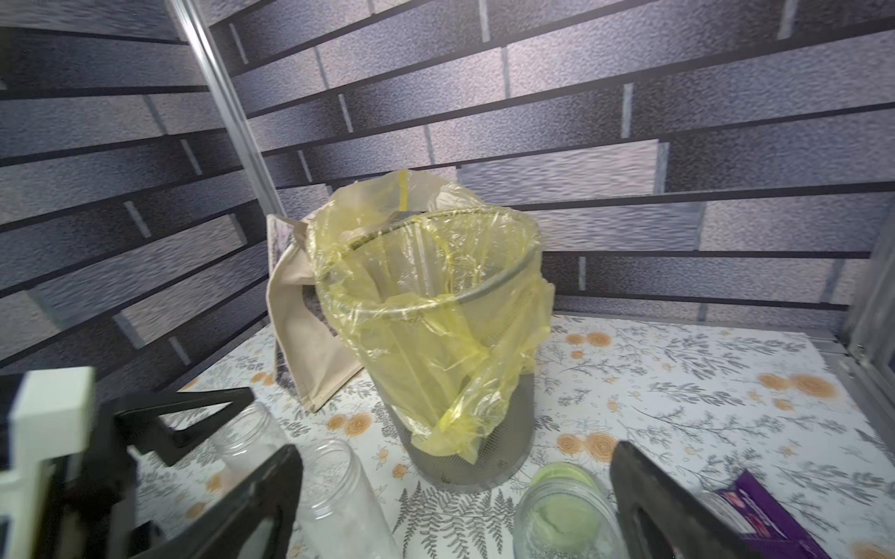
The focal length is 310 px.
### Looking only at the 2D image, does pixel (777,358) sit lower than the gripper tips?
no

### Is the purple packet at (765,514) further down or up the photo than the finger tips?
down

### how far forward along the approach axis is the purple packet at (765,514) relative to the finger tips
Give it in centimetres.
10.8cm

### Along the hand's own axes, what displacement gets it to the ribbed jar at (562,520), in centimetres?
right: 8.5cm, down: 17.4cm, forward: 7.8cm

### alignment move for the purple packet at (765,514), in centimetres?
right: 28.8cm, down: 21.9cm

